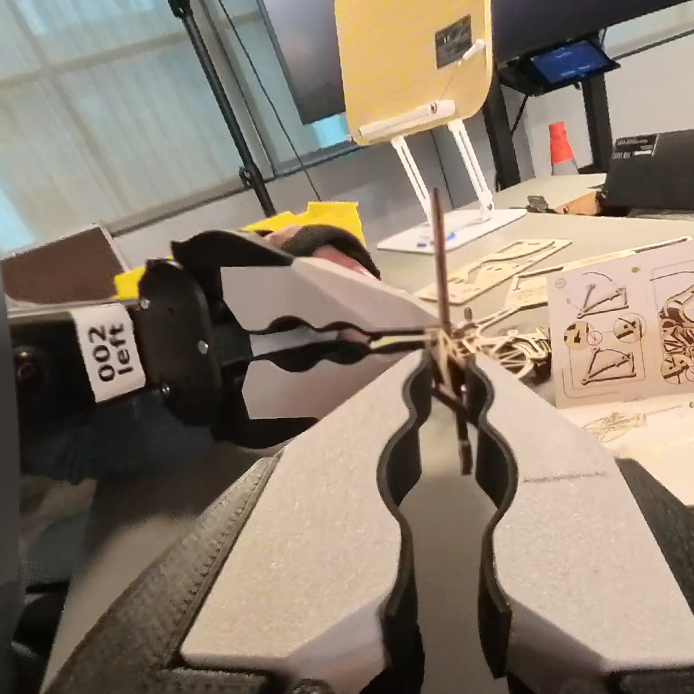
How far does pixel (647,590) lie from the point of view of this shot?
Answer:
0.063 meters
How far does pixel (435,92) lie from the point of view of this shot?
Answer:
0.714 meters
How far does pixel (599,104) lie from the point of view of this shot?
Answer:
1.872 meters
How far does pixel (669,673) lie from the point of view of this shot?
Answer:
0.053 meters
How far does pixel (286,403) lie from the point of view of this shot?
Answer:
0.223 meters
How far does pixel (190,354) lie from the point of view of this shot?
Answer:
0.251 meters
